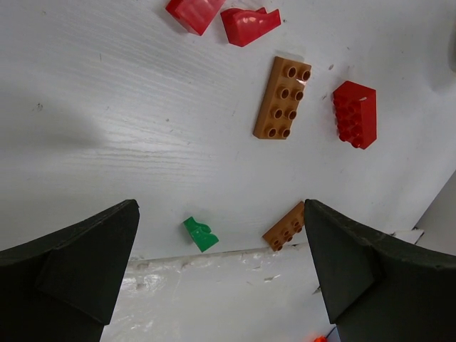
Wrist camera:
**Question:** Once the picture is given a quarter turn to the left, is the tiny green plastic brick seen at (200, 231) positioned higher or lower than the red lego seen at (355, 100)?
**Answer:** lower

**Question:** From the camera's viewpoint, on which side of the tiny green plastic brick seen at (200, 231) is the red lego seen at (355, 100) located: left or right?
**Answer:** right

